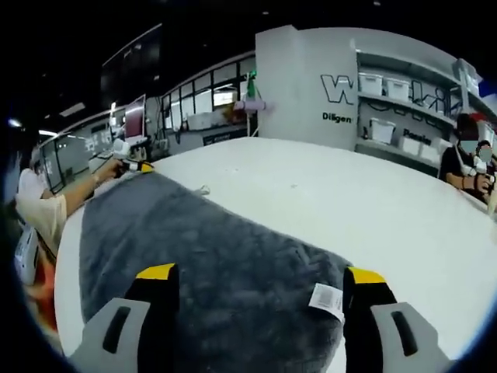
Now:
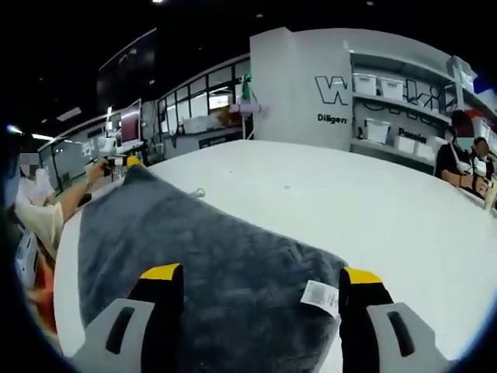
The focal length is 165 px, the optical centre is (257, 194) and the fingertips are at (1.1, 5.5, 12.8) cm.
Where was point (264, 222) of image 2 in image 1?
[270, 222]
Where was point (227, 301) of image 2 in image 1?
[234, 303]
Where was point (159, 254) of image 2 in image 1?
[163, 253]
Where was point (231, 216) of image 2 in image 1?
[237, 215]
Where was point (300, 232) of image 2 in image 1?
[306, 232]
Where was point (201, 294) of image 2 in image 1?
[207, 296]
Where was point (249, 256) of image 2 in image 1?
[256, 257]
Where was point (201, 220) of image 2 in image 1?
[206, 218]
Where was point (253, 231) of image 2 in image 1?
[260, 231]
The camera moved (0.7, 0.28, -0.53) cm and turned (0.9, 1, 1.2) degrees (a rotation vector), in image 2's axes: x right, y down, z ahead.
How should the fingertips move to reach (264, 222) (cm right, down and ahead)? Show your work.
Same point in image 1: (270, 222)
Lens distortion: small
Corrected for the turn = (270, 222) rotated by (-0.9, -1, -1.2) degrees = (268, 224)
Parallax in x = 268 - 264 = 4 px, too small to triangulate
Estimated depth ~ 28.0 cm
Right of the camera = (x - centre x) * depth / focal length = (264 - 257) * 28.0 / 165 = 1.2 cm
Down from the camera = (y - centre y) * depth / focal length = (222 - 194) * 28.0 / 165 = 4.8 cm
From the fingertips = (right, down, depth) - fingertips = (1.2, 4.8, 28.0) - (1.1, 5.5, 12.8) = (0.1, -0.7, 15.2) cm
Between the fingers? no
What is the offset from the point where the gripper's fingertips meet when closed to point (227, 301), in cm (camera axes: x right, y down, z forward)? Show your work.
Same point in image 1: (234, 303)
Lens distortion: too large to triangulate
Estimated depth ~ 14.0 cm
Right of the camera ~ -3.1 cm
Down from the camera ~ 10.8 cm
From the fingertips = (right, down, depth) - fingertips = (-3.1, 10.8, 14.0) - (1.1, 5.5, 12.8) = (-4.2, 5.3, 1.2) cm
Between the fingers? no
